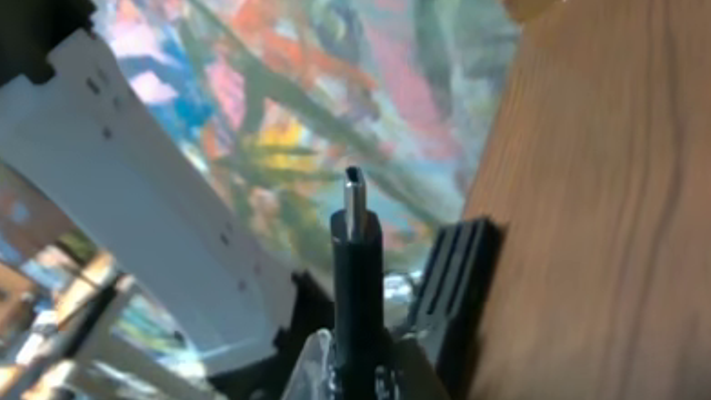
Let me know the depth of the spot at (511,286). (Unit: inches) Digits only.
18.8
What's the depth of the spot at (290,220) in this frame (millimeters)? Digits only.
1497
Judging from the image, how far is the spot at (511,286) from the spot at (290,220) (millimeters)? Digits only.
1061
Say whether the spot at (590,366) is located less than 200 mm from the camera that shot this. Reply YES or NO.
NO
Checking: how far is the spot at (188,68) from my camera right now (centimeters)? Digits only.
117.9
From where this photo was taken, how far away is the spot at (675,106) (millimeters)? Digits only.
458
